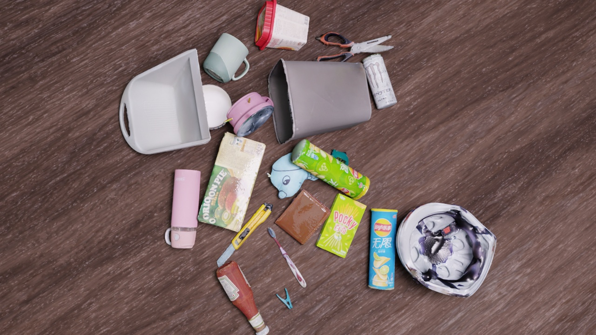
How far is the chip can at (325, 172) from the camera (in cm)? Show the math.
Edge pixels: (293, 148), (367, 191)
Physical span parallel to the image plane ~ 22.3 cm
Span in pixels = sqrt((367 - 293)**2 + (191 - 148)**2) = 86 px
Focal length ~ 430 px
Depth = focal length * physical span / span in pixels = 430 * 22.3 / 86 = 111.5 cm
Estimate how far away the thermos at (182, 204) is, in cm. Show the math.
Edge pixels: (190, 169), (178, 248)
Physical span parallel to the image plane ~ 20.4 cm
Span in pixels = sqrt((190 - 178)**2 + (248 - 169)**2) = 80 px
Depth = focal length * physical span / span in pixels = 430 * 20.4 / 80 = 109.7 cm
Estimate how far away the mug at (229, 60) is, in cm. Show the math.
Edge pixels: (240, 41), (214, 79)
Physical span parallel to the image plane ~ 12.3 cm
Span in pixels = sqrt((240 - 214)**2 + (79 - 41)**2) = 46 px
Depth = focal length * physical span / span in pixels = 430 * 12.3 / 46 = 115.0 cm
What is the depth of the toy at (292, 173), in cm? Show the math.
Edge pixels: (279, 197), (312, 175)
Physical span parallel to the image plane ~ 11.0 cm
Span in pixels = sqrt((312 - 279)**2 + (197 - 175)**2) = 40 px
Depth = focal length * physical span / span in pixels = 430 * 11.0 / 40 = 118.2 cm
